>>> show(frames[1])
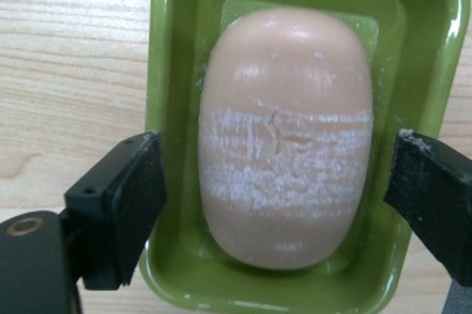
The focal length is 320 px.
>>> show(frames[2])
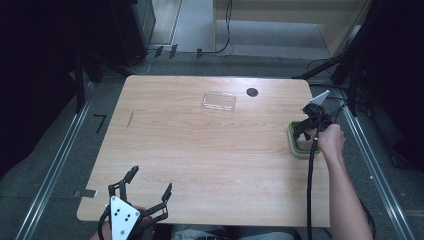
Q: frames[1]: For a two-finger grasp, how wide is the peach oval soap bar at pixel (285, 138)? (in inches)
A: approximately 1.9 in
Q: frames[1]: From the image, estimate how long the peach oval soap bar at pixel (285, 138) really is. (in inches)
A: approximately 3.0 in
